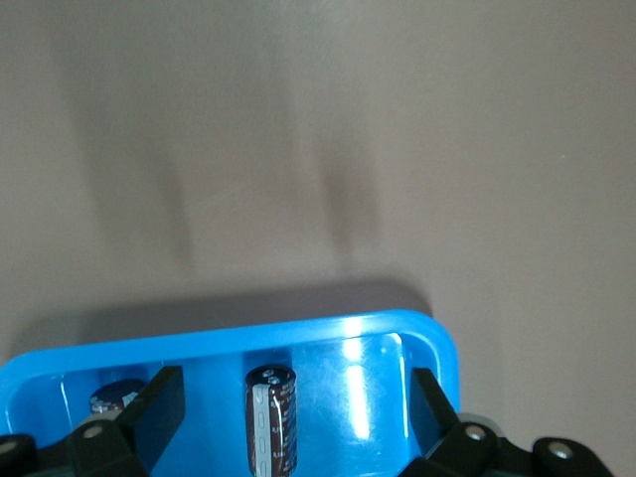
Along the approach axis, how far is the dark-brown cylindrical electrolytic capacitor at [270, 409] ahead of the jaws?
About 1.9 in.

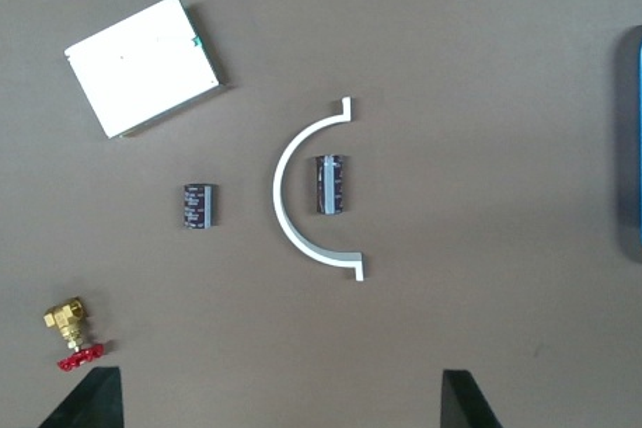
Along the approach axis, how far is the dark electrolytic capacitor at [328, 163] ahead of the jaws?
About 16.4 in.

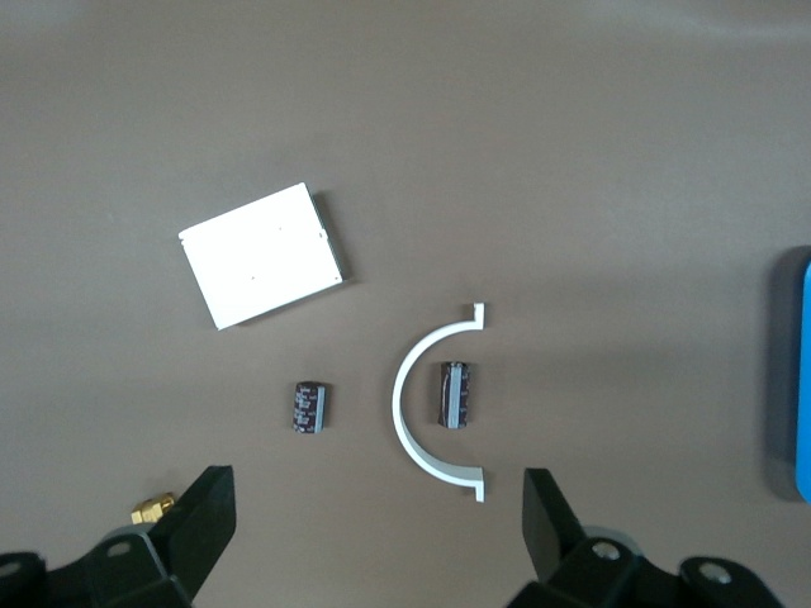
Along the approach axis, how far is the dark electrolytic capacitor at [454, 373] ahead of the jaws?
About 12.2 in.

